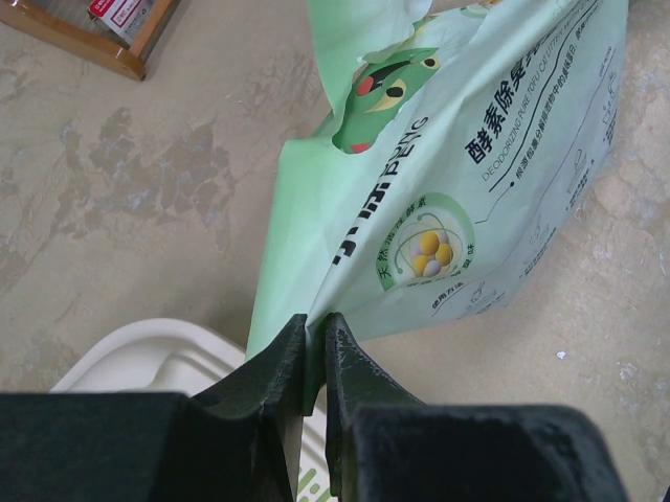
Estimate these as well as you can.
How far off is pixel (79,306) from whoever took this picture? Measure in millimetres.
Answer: 349 mm
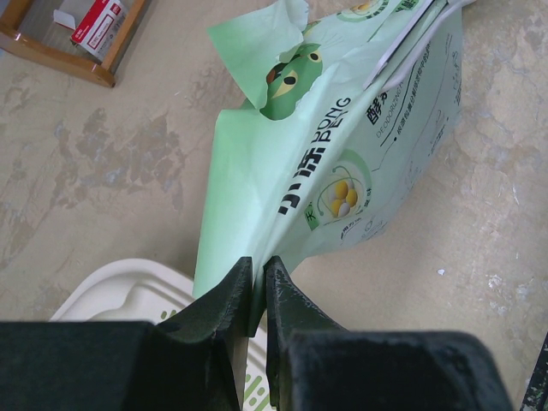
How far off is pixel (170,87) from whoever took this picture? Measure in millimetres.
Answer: 390 mm
